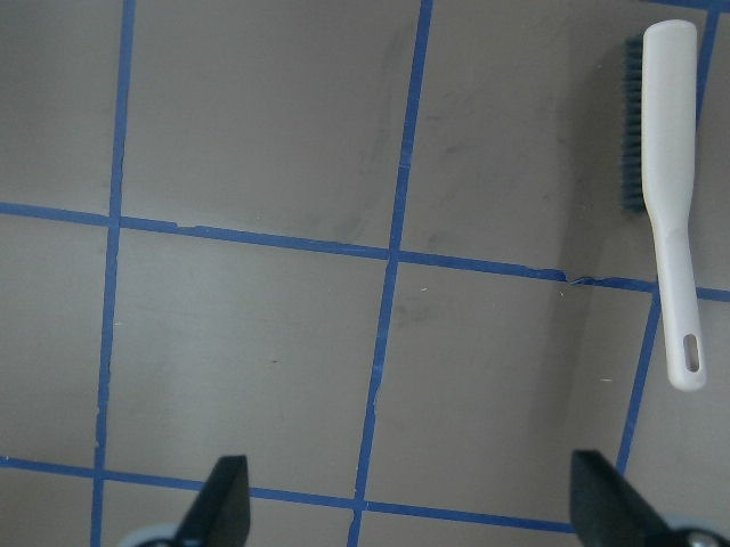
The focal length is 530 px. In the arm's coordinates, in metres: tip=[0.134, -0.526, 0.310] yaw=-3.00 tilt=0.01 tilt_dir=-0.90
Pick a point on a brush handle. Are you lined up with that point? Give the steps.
Brush handle: pixel (670, 40)
Spot straight below the gripper: (383, 308)
Error right in the picture: about 0.213 m
Error up in the picture: about 0.206 m
Picture right, in the arm's axes = (cos(yaw), sin(yaw)) = (cos(-3.00), sin(-3.00)) = (-0.990, -0.141)
Picture up, in the arm's axes = (-sin(yaw), cos(yaw)) = (0.141, -0.990)
Move = error right * picture right + error up * picture up = 0.213 * (-0.990, -0.141) + 0.206 * (0.141, -0.990) = (-0.182, -0.234) m
Target = tip + move = (0.134, -0.526) + (-0.182, -0.234) = (-0.048, -0.760) m
Distance to move = sqrt((-0.182)^2 + (-0.234)^2) = 0.296 m
Lined up (within 0.02 m)? 0.296 >= 0.02, so no
